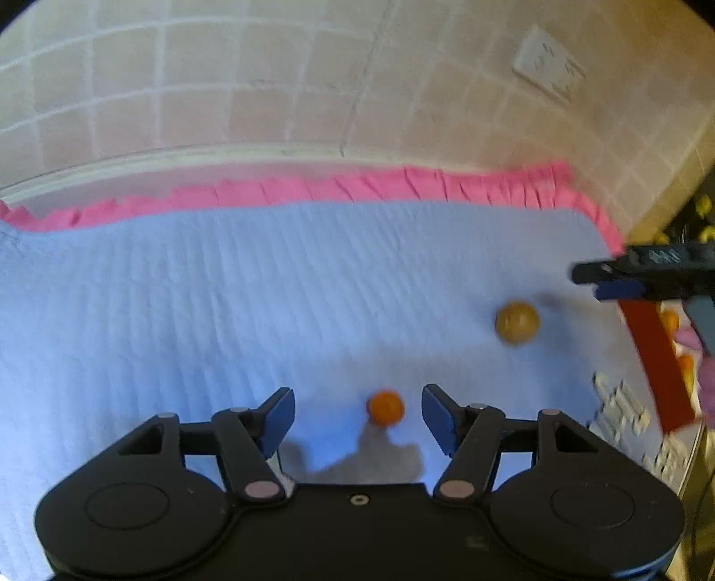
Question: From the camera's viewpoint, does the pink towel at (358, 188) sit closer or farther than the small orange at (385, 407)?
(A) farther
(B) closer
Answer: A

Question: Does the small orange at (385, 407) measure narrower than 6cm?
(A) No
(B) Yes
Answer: B

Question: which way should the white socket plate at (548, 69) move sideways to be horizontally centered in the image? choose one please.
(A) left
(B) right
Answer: A

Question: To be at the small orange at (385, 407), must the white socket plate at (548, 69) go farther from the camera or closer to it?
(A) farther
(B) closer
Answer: B

